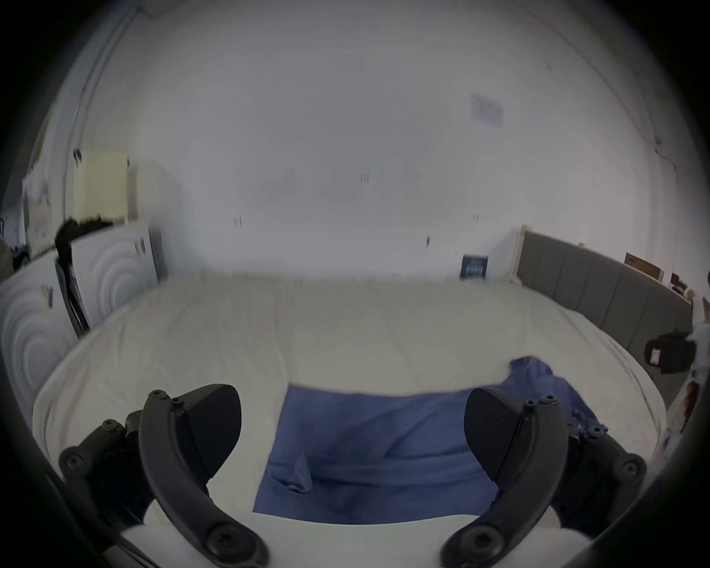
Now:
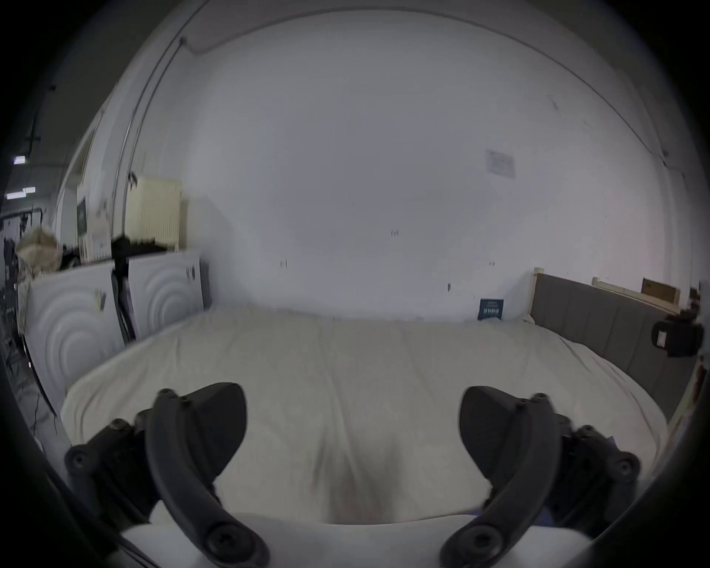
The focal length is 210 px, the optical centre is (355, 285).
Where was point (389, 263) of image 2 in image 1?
[358, 214]
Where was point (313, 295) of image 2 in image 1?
[273, 256]
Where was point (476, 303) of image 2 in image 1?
[458, 260]
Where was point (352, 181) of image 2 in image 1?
[314, 122]
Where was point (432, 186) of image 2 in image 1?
[409, 129]
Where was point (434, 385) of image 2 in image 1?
[419, 364]
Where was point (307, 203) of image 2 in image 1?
[262, 151]
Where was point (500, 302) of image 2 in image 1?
[485, 260]
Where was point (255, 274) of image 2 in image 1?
[208, 238]
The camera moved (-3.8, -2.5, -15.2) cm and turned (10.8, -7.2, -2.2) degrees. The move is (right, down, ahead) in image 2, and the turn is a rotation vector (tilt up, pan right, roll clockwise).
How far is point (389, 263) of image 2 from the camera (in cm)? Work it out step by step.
Same point in image 1: (358, 214)
Lens distortion: small
With the camera's turn undone = (358, 214) rotated by (-10.8, 7.2, 2.2) degrees = (386, 256)
Disparity in y = 256 - 263 = -7 px, too small to triangulate
Depth: about 114.1 cm
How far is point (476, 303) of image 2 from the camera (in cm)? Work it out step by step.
Same point in image 1: (458, 260)
Lens distortion: too large to triangulate
Depth: about 112.9 cm
